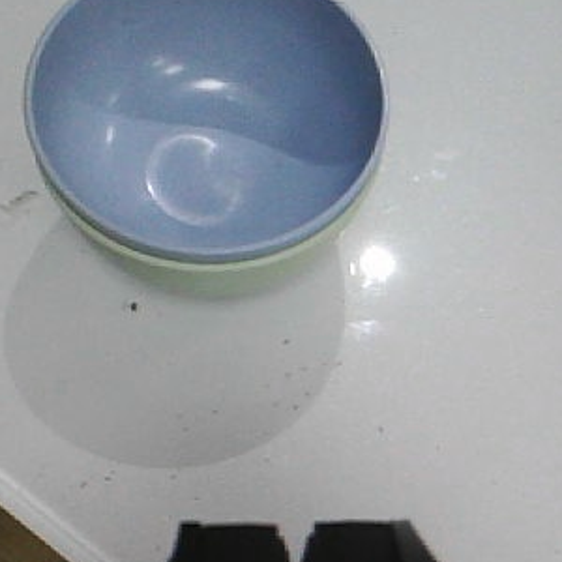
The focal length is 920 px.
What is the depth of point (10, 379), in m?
0.367
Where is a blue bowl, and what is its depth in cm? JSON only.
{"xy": [207, 92], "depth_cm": 39.9}
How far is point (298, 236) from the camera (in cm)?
32.3
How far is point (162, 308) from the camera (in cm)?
38.4
